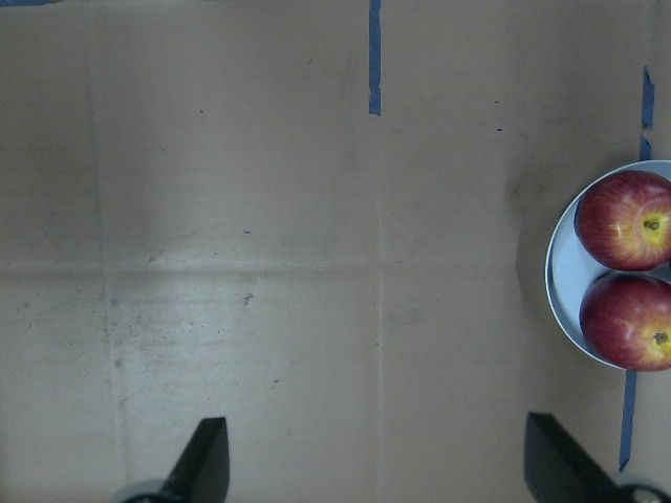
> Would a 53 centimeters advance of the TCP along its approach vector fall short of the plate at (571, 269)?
no
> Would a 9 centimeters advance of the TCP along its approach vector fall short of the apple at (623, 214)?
yes
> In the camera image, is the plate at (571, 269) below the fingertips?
no
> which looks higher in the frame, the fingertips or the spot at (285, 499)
the fingertips
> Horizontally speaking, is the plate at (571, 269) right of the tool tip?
yes
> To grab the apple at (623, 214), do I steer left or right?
right
